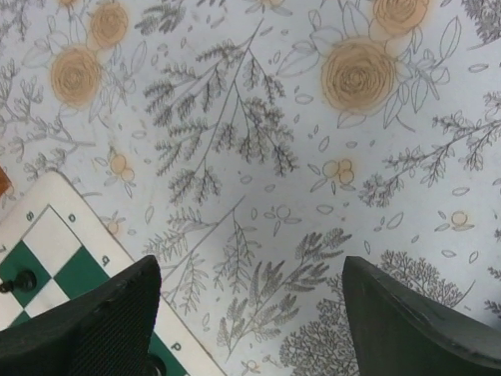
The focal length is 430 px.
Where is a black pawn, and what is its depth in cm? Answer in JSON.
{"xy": [22, 283], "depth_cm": 30.4}
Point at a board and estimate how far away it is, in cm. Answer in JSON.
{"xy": [52, 239], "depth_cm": 29.9}
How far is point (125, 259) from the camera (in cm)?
28.5
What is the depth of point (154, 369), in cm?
27.8
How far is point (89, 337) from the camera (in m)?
0.086
